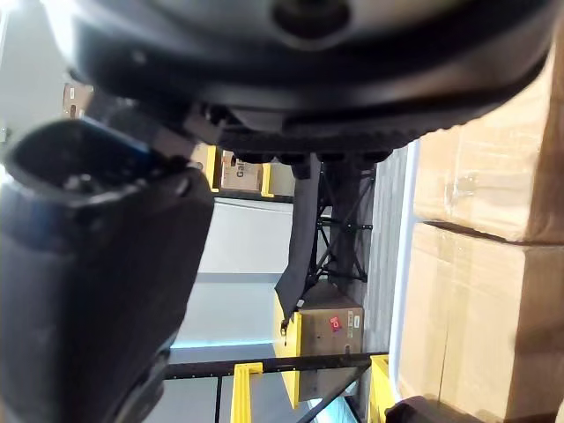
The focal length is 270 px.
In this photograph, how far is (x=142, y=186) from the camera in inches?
2.12

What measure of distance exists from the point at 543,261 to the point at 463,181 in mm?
107

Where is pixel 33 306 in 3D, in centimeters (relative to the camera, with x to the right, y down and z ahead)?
(-4.8, 1.6, 4.8)

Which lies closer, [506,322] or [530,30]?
[530,30]

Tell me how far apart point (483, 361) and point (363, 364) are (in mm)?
1029

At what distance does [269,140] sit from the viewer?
71 millimetres

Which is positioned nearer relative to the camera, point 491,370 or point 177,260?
point 177,260

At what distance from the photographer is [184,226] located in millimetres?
66

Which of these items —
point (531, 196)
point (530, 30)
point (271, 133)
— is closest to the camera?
point (530, 30)

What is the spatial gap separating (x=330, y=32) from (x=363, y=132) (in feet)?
0.088

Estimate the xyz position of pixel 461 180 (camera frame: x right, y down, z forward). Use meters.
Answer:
(0.185, -0.040, 0.293)

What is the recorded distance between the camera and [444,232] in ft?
1.017

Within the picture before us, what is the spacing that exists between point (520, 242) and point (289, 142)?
0.848 feet

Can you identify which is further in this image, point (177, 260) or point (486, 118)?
point (486, 118)

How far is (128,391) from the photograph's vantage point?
65 mm

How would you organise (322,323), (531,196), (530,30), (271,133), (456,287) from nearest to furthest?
(530,30), (271,133), (531,196), (456,287), (322,323)

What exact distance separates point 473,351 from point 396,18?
0.314 m

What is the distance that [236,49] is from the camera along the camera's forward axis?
46 millimetres

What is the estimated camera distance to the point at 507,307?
0.766 ft

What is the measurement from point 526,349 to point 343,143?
0.870 feet

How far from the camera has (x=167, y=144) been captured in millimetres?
61

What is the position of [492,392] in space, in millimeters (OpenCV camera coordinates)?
(178, 157, 238)

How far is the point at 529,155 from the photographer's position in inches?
8.96
